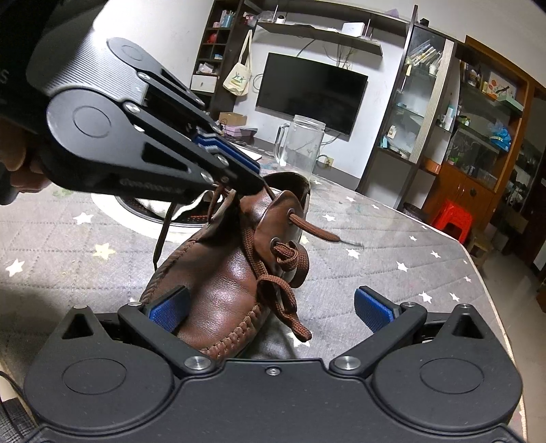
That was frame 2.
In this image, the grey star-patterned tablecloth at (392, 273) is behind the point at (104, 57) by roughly 0.235 metres.
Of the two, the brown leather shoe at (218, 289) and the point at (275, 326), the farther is the point at (275, 326).
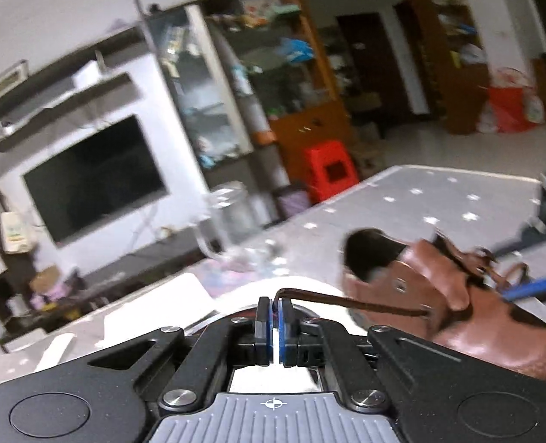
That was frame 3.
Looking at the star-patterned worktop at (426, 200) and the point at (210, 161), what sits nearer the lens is the star-patterned worktop at (426, 200).
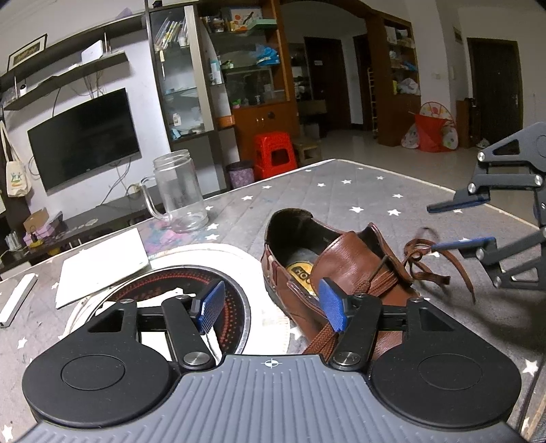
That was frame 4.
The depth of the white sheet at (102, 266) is 0.370 metres.
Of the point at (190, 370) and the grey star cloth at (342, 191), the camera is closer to the point at (190, 370).
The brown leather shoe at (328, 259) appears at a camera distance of 0.187 metres.
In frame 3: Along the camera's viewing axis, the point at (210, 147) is 2.018 metres out.
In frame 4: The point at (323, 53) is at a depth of 3.890 metres.
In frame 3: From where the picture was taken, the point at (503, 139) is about 2.642 metres away.
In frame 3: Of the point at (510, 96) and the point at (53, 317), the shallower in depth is the point at (53, 317).
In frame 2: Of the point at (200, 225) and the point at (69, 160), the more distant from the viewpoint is the point at (200, 225).
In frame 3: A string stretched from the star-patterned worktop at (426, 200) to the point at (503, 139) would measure 3.128 metres.
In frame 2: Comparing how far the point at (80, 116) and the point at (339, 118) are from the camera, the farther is the point at (339, 118).
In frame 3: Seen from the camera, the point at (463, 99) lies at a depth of 3.003 metres.
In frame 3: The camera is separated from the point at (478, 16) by 2.711 metres.
